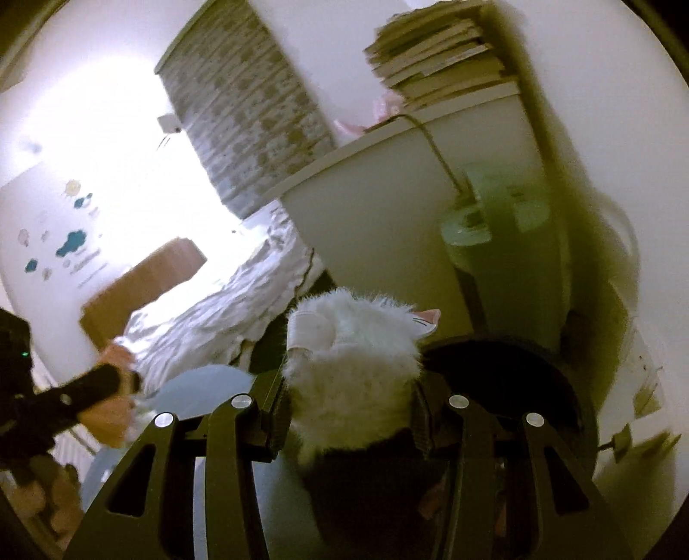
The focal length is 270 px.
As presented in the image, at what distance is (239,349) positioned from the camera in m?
0.767

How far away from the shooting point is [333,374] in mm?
89

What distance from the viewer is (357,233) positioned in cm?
59.3

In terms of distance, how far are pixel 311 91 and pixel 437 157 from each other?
4.862 feet

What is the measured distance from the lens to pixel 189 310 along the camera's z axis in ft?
5.110

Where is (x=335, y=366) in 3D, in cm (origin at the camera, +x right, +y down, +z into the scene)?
(-0.4, 2.8, 8.9)

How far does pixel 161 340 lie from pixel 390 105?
65.56 inches

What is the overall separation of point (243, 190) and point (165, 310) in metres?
1.196

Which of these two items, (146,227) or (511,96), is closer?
(511,96)

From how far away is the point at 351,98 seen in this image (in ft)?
4.039

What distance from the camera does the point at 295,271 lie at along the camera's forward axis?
1073mm

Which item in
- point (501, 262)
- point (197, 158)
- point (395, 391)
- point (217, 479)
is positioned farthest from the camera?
point (197, 158)

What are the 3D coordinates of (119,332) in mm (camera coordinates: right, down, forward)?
(-2074, 429, 1751)

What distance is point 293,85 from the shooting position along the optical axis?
4.593 ft

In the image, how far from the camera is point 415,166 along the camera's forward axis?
462mm

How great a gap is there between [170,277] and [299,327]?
2.812 m

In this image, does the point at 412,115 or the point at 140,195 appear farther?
the point at 140,195

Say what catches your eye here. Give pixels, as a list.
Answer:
- round black bin (508,387)
